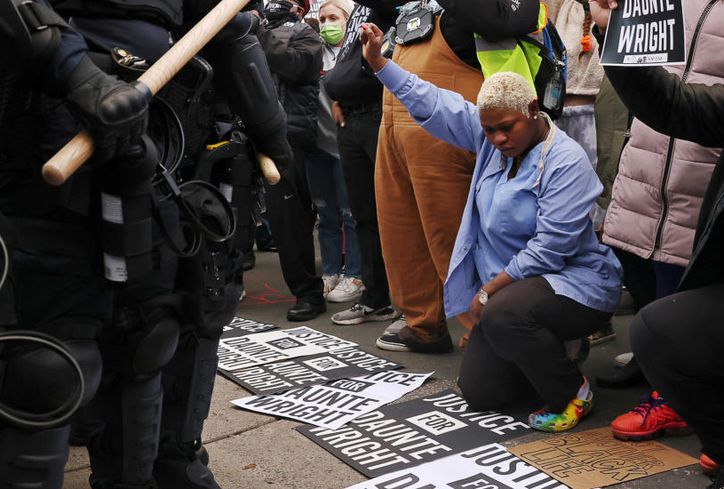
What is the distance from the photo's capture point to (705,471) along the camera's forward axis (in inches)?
109

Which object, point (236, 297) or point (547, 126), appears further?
point (547, 126)

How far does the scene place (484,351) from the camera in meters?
3.44

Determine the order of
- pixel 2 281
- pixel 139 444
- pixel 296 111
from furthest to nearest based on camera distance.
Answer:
pixel 296 111 → pixel 139 444 → pixel 2 281

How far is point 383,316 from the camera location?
4970mm

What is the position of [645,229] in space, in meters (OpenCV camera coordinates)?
(1.09, -0.06, 3.31)

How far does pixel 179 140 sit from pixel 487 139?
1690mm

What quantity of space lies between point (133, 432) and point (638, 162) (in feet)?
7.18

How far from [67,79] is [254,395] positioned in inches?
88.1

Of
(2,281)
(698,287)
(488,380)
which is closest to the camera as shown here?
(2,281)

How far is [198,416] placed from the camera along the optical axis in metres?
2.49

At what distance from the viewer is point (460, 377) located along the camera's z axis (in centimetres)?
350

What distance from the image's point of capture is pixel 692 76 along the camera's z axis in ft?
9.93

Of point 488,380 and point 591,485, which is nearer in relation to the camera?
point 591,485

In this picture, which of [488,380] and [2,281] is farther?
[488,380]

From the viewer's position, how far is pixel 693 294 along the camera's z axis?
8.12 feet

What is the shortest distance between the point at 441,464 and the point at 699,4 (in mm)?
1834

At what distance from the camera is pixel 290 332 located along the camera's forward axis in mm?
4697

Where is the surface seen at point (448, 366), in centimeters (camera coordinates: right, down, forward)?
(40, 57, 402)

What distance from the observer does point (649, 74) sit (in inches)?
104

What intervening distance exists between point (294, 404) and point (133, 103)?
6.78 feet

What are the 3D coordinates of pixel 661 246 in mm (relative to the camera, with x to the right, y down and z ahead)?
(1129, 8, 3241)

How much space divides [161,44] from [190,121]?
0.31m
